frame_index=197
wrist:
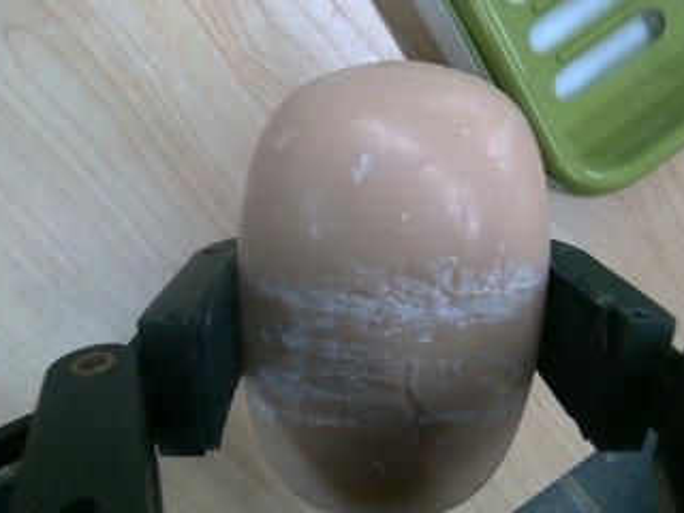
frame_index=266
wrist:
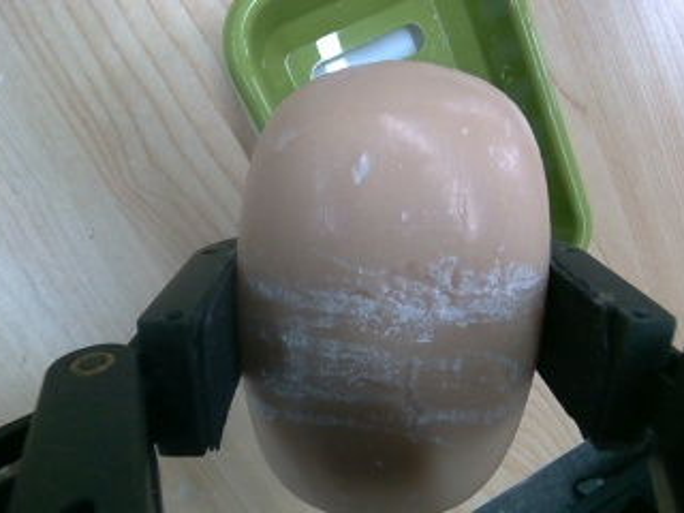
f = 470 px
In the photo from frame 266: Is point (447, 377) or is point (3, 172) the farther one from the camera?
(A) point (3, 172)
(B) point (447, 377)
(A)
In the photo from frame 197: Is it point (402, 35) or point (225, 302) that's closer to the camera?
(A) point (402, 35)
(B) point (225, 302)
(B)
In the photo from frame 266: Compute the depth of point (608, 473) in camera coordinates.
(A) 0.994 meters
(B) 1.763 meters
(A)
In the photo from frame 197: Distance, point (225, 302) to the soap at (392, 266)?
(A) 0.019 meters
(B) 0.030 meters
(B)
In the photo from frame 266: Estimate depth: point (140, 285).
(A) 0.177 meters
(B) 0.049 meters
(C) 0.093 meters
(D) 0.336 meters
(A)
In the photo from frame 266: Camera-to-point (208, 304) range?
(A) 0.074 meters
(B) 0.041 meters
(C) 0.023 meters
(A)
